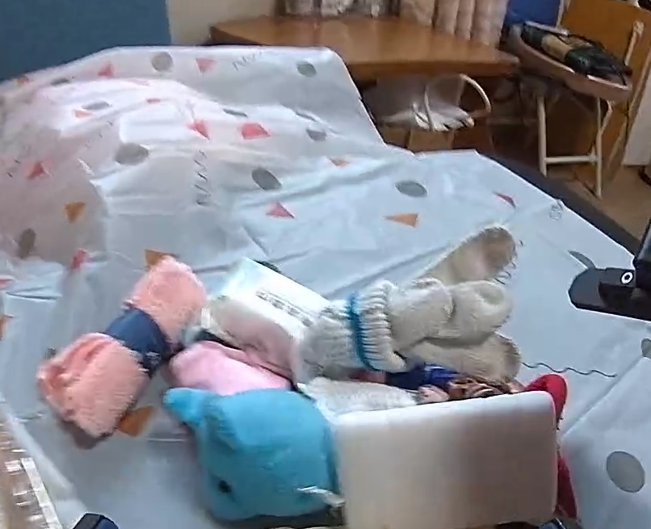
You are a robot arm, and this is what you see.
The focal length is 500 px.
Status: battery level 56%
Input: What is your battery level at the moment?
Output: My battery level is 56%.
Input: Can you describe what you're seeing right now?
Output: I see a pile of soft items, including a blue plush toy, a rolled pink cloth and a cream knitted item, with a white block-like object, on a patterned white sheet, with wooden furniture behind.
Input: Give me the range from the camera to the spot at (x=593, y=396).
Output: The range from the camera to the spot at (x=593, y=396) is 307 millimeters.
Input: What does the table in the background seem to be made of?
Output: It seems to be made of wood.
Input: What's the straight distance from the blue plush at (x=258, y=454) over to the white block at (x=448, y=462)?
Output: From the blue plush at (x=258, y=454) to the white block at (x=448, y=462) it is 82 millimeters.
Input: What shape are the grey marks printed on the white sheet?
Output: Round dots
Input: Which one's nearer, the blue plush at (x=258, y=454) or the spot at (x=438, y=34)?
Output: Depth-wise, of the blue plush at (x=258, y=454) and the spot at (x=438, y=34), the nearer is the blue plush at (x=258, y=454).
